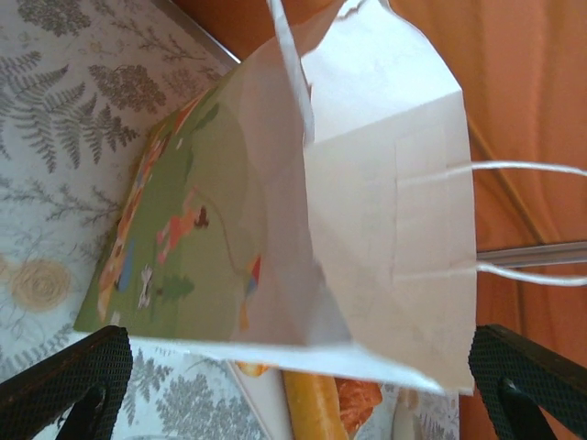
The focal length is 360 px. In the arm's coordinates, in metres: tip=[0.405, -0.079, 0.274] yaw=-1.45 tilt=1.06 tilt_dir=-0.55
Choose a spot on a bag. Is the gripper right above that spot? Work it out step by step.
Bag: at (385, 183)
Spot straight below the gripper: (41, 333)
Error right in the picture ≈ 0.157 m
Error up in the picture ≈ 0.109 m
Picture right, in the arm's axes = (cos(yaw), sin(yaw)) = (cos(-1.45), sin(-1.45)) = (0.121, -0.993)
Picture up, in the arm's axes = (-sin(yaw), cos(yaw)) = (0.993, 0.121)
Move = error right × picture right + error up × picture up = 0.157 × (0.121, -0.993) + 0.109 × (0.993, 0.121) = (0.127, -0.143) m
New position = tip + move = (0.405, -0.079) + (0.127, -0.143) = (0.532, -0.222) m
Distance to move = √(0.127² + (-0.143)²) = 0.191 m
Lined up (within 0.02 m)? 0.191 ≥ 0.02, so no
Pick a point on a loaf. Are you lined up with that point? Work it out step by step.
Loaf: at (316, 403)
Spot straight below the gripper: (41, 333)
Error right in the picture ≈ 0.251 m
Error up in the picture ≈ -0.075 m
Picture right, in the arm's axes = (cos(yaw), sin(yaw)) = (cos(-1.45), sin(-1.45)) = (0.121, -0.993)
Picture up, in the arm's axes = (-sin(yaw), cos(yaw)) = (0.993, 0.121)
Move = error right × picture right + error up × picture up = 0.251 × (0.121, -0.993) + (-0.075) × (0.993, 0.121) = (-0.044, -0.258) m
New position = tip + move = (0.405, -0.079) + (-0.044, -0.258) = (0.361, -0.337) m
Distance to move = √((-0.044)² + (-0.258)²) = 0.262 m
Lined up (within 0.02 m)? 0.262 ≥ 0.02, so no
